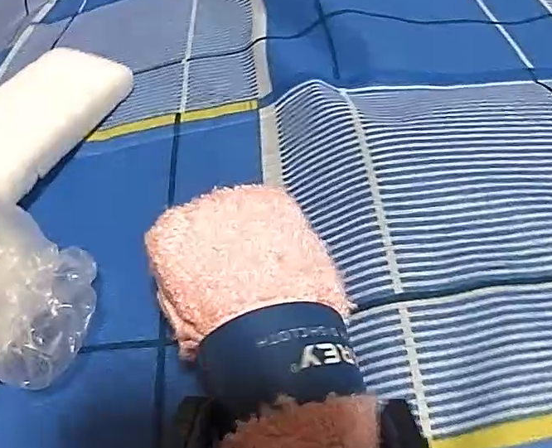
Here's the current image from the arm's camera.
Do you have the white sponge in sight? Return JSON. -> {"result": true}
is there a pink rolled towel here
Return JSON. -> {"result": true}
